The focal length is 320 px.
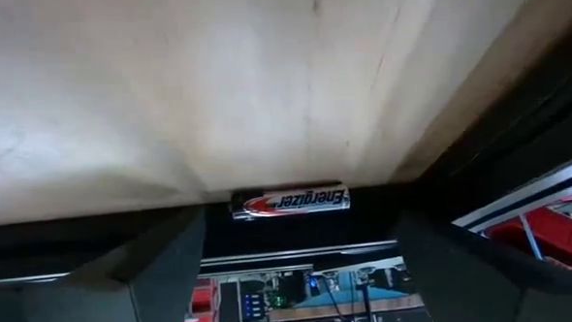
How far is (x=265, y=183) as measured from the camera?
0.107 metres

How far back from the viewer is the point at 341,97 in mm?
68

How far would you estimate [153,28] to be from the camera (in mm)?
47

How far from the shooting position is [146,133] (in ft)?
0.236

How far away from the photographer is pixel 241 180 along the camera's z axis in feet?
0.340

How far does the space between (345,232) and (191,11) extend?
3.70 inches

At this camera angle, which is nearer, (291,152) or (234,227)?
(291,152)

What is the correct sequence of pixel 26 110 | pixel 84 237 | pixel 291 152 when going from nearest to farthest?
pixel 26 110 < pixel 291 152 < pixel 84 237

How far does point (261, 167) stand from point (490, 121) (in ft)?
0.203

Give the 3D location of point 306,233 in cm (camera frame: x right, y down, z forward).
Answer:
(0.8, 2.7, 11.8)

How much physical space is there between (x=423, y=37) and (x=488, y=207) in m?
0.054

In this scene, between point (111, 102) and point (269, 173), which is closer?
point (111, 102)

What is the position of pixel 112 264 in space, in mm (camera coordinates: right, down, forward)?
(-36, 22, 65)

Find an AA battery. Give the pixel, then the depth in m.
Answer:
[290,200], 0.113 m

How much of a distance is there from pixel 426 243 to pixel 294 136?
0.155 feet

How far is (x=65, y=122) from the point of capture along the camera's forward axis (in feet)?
0.212

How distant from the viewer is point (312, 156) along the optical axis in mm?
93

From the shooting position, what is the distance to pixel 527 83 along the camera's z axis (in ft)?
0.225
